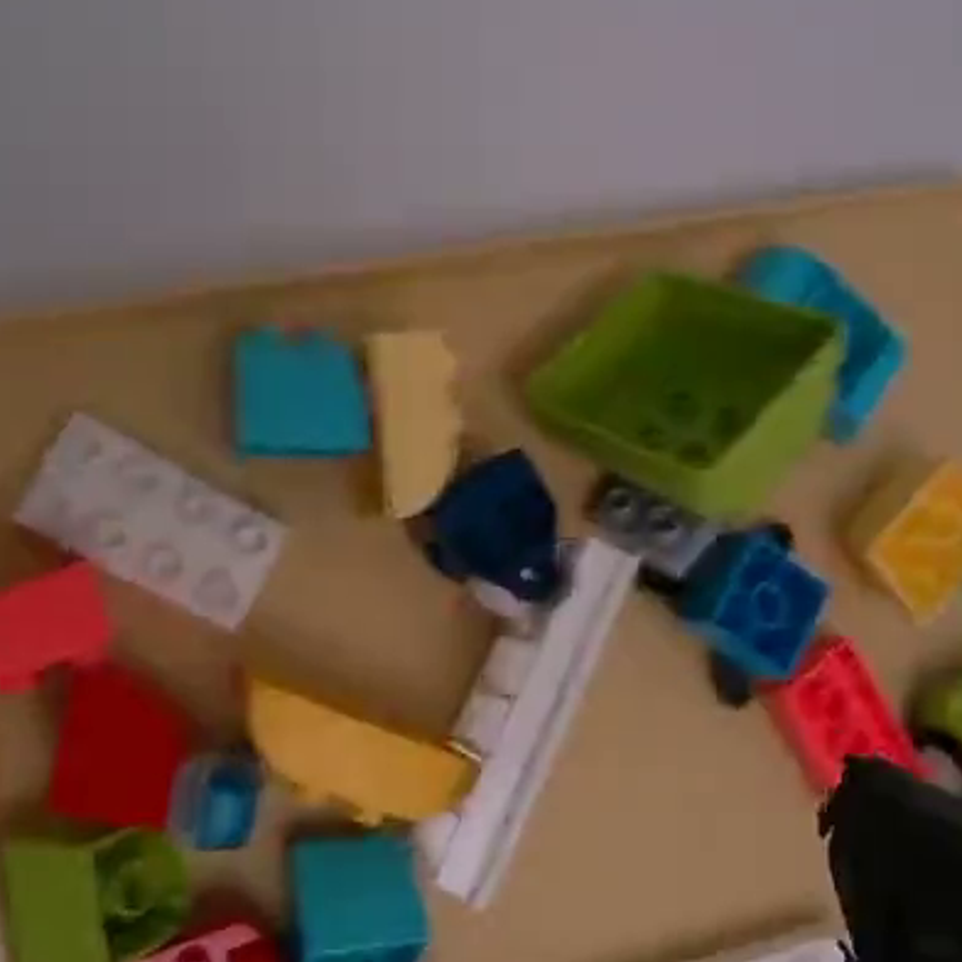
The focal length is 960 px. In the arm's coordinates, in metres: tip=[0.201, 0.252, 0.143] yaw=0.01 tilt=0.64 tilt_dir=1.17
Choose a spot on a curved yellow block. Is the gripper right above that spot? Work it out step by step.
Curved yellow block: pixel (359, 757)
Where the gripper would land: (208, 671)
Error right in the picture: about 0.034 m
Error up in the picture: about -0.019 m
Picture right, in the arm's axes = (cos(yaw), sin(yaw)) = (cos(0.01), sin(0.01)) = (1.000, 0.010)
Picture up, in the arm's axes = (-sin(yaw), cos(yaw)) = (-0.010, 1.000)
Move = error right * picture right + error up * picture up = 0.034 * (1.000, 0.010) + (-0.019) * (-0.010, 1.000) = (0.034, -0.019) m
Goal = tip + move = (0.201, 0.252) + (0.034, -0.019) = (0.235, 0.233) m
Distance to move = sqrt(0.034^2 + (-0.019)^2) = 0.039 m
Lined up (within 0.02 m)? 0.039 >= 0.02, so no
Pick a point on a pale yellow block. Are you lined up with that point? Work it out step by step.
Pale yellow block: pixel (413, 418)
Where the gripper would land: (208, 671)
Error right in the picture: about 0.049 m
Error up in the picture: about 0.067 m
Picture right, in the arm's axes = (cos(yaw), sin(yaw)) = (cos(0.01), sin(0.01)) = (1.000, 0.010)
Picture up, in the arm's axes = (-sin(yaw), cos(yaw)) = (-0.010, 1.000)
Move = error right * picture right + error up * picture up = 0.049 * (1.000, 0.010) + 0.067 * (-0.010, 1.000) = (0.048, 0.067) m
Goal = tip + move = (0.201, 0.252) + (0.048, 0.067) = (0.249, 0.319) m
Distance to move = sqrt(0.048^2 + 0.067^2) = 0.082 m
Lined up (within 0.02 m)? 0.082 >= 0.02, so no
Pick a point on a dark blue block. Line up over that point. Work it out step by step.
Dark blue block: pixel (499, 528)
Where the gripper would land: (208, 671)
Error right in the picture: about 0.072 m
Error up in the picture: about 0.037 m
Picture right, in the arm's axes = (cos(yaw), sin(yaw)) = (cos(0.01), sin(0.01)) = (1.000, 0.010)
Picture up, in the arm's axes = (-sin(yaw), cos(yaw)) = (-0.010, 1.000)
Move = error right * picture right + error up * picture up = 0.072 * (1.000, 0.010) + 0.037 * (-0.010, 1.000) = (0.072, 0.038) m
Goal = tip + move = (0.201, 0.252) + (0.072, 0.038) = (0.273, 0.290) m
Distance to move = sqrt(0.072^2 + 0.038^2) = 0.081 m
Lined up before the move (within 0.02 m)? 0.081 >= 0.02, so no
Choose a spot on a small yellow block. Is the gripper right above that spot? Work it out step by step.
Small yellow block: pixel (926, 536)
Where the gripper would land: (208, 671)
Error right in the picture: about 0.225 m
Error up in the picture: about 0.037 m
Picture right, in the arm's axes = (cos(yaw), sin(yaw)) = (cos(0.01), sin(0.01)) = (1.000, 0.010)
Picture up, in the arm's axes = (-sin(yaw), cos(yaw)) = (-0.010, 1.000)
Move = error right * picture right + error up * picture up = 0.225 * (1.000, 0.010) + 0.037 * (-0.010, 1.000) = (0.225, 0.039) m
Goal = tip + move = (0.201, 0.252) + (0.225, 0.039) = (0.426, 0.291) m
Distance to move = sqrt(0.225^2 + 0.039^2) = 0.228 m
Lined up (within 0.02 m)? 0.228 >= 0.02, so no
